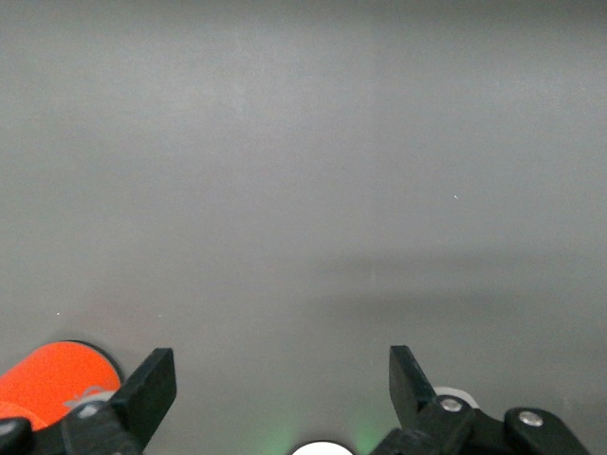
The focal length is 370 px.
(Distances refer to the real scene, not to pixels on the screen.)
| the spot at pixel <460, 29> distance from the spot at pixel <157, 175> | 53cm |
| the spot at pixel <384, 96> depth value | 58cm |
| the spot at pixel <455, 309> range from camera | 65cm |
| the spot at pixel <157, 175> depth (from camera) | 61cm |
